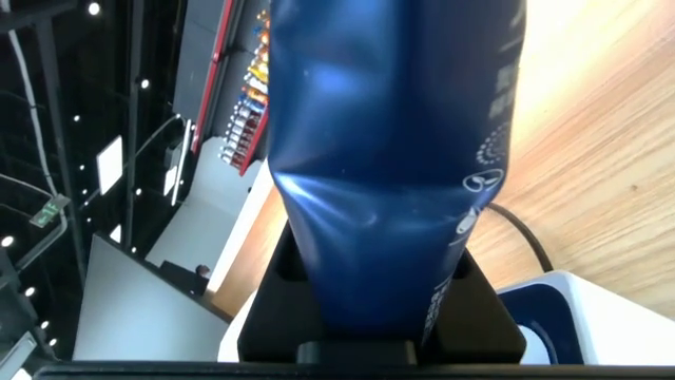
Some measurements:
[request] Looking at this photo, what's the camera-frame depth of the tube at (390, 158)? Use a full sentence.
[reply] Looking through the camera, the tube at (390, 158) is about 2.1 inches away.
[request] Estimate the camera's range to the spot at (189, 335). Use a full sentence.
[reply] The spot at (189, 335) is at a depth of 24.2 inches.
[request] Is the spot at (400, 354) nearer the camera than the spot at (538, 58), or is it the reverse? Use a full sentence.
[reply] Measured from the camera, the closer of the spot at (400, 354) and the spot at (538, 58) is the spot at (400, 354).
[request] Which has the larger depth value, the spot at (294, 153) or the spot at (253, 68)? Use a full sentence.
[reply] Depth comparison of the spot at (294, 153) and the spot at (253, 68): the farther is the spot at (253, 68).
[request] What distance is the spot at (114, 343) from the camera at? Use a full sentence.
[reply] The spot at (114, 343) has a depth from the camera of 27.1 inches.
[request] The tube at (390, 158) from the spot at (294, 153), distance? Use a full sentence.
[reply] The tube at (390, 158) and the spot at (294, 153) sit about 0.6 inches from each other.
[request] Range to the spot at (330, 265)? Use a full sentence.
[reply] The distance between the lens and the spot at (330, 265) is 2.4 inches.
